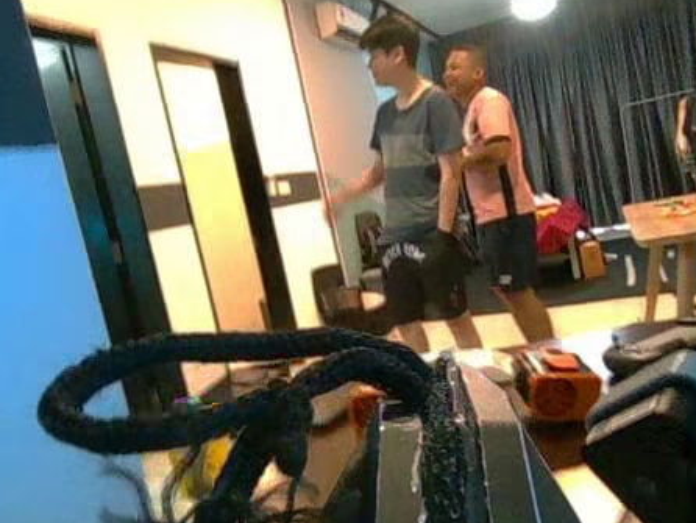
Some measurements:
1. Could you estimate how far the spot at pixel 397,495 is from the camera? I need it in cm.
7.4 centimeters or so.
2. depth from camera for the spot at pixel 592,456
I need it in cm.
Close to 22.4 centimeters.
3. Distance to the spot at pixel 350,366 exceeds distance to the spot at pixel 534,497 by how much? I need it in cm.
It's 2.2 centimeters deeper.
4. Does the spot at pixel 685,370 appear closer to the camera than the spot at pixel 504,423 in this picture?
no
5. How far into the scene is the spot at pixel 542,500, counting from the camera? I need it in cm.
Estimated at 7.4 centimeters.
